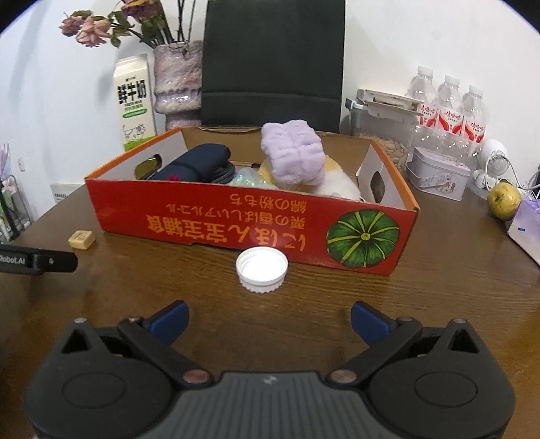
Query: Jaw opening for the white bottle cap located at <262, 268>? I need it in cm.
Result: Around 4.0 centimeters
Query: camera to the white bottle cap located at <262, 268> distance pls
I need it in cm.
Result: Around 19.5 centimeters
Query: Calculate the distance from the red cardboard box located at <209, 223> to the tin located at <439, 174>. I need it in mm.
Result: Around 374 millimeters
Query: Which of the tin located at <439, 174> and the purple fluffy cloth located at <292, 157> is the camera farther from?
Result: The tin
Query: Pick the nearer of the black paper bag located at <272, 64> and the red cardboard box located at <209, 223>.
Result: The red cardboard box
